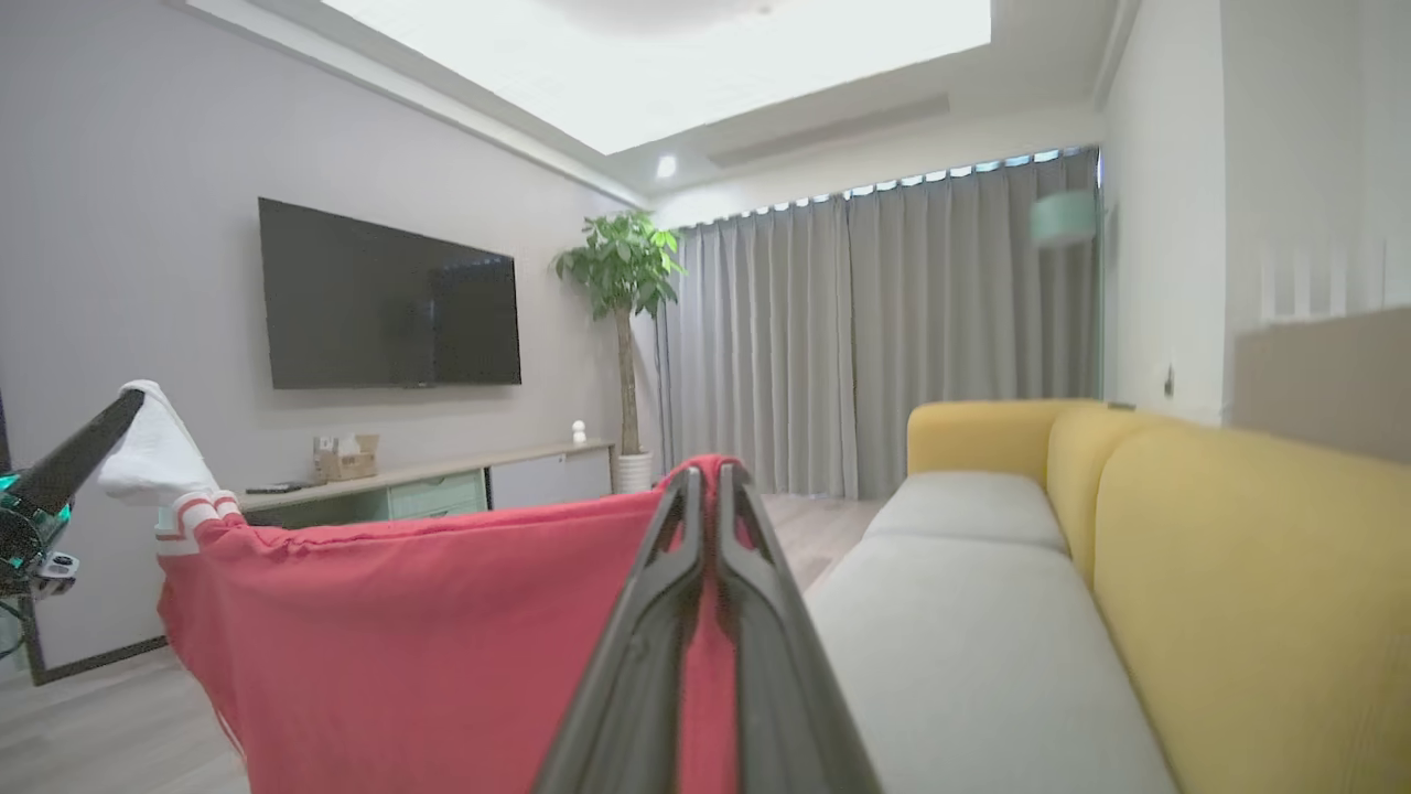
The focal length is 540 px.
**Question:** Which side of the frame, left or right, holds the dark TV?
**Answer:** Left

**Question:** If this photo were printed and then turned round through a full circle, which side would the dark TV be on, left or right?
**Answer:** Left

